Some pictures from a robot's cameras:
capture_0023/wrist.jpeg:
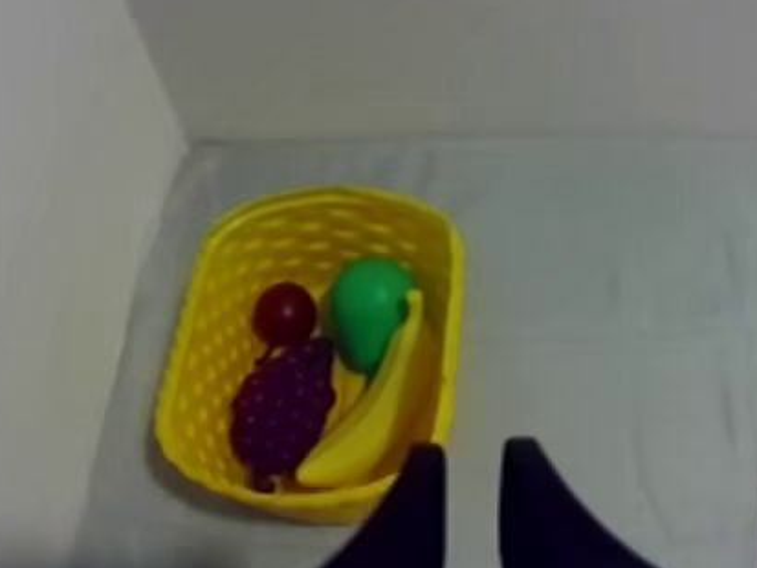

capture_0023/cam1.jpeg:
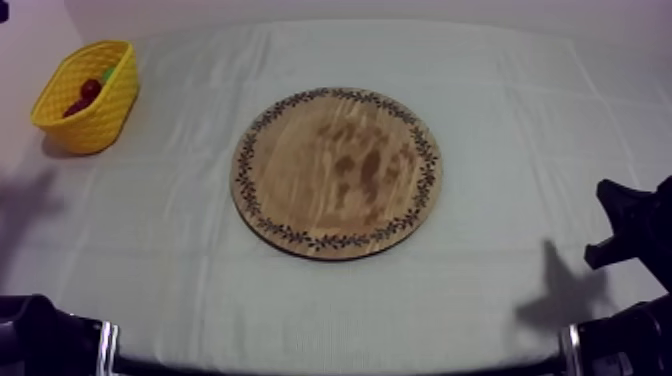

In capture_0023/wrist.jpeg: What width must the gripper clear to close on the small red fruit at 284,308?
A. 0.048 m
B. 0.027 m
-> A. 0.048 m
